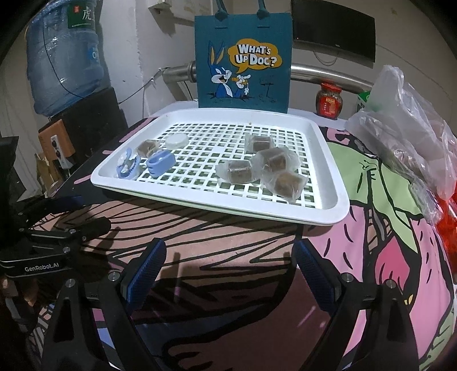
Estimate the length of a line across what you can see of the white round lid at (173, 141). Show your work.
Real size ≈ 4.0 cm
Edges: (164, 144), (189, 138)
Size in the image = √((189 - 164)² + (144 - 138)²) = 26 px
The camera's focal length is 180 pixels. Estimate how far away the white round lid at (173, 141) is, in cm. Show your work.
Distance = focal length · real size / size in the image = 180 · 4.0 / 26 = 27.7 cm
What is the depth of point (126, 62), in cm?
36.9
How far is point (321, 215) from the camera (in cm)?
13.0
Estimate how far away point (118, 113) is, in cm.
45.4
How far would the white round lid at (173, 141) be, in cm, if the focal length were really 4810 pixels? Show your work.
Distance = focal length · real size / size in the image = 4810 · 4.0 / 26 = 740.0 cm
